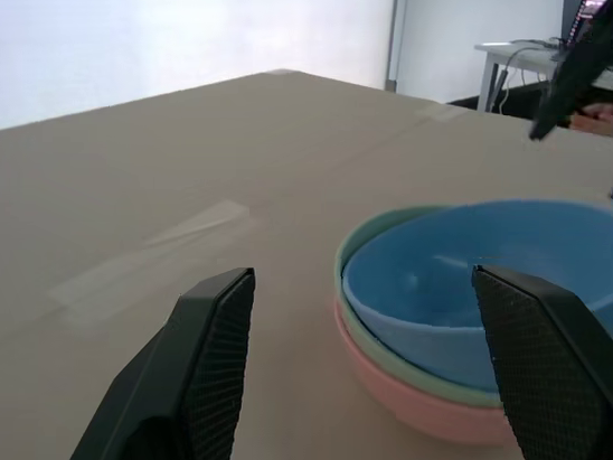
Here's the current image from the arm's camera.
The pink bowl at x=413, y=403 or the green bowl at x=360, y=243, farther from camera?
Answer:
Probably the green bowl.
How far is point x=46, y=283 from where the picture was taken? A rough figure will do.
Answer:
32 cm.
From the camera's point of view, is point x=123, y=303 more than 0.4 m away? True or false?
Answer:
False
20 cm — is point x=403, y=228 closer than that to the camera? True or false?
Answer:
False
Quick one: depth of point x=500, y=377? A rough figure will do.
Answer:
I'd estimate 9 cm.
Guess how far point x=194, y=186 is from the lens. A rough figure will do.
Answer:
45 cm.
